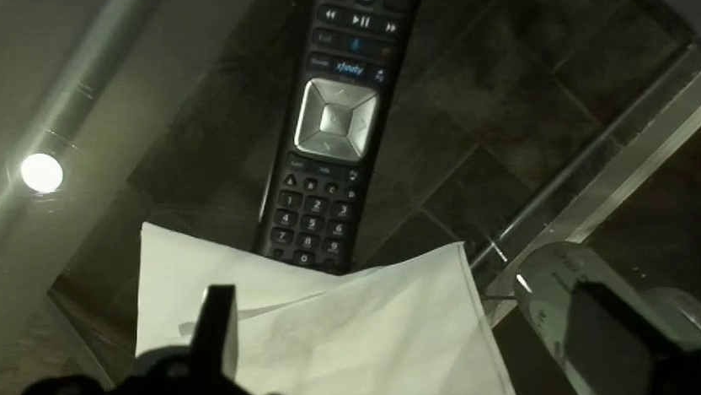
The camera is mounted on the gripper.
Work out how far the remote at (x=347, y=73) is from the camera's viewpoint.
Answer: About 27.4cm
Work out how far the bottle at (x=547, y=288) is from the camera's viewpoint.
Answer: About 32.2cm
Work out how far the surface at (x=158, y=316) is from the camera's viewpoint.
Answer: About 33.4cm
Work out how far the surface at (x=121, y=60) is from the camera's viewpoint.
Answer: About 28.8cm
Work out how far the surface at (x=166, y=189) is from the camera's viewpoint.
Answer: About 31.2cm
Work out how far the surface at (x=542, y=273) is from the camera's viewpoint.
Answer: About 33.3cm
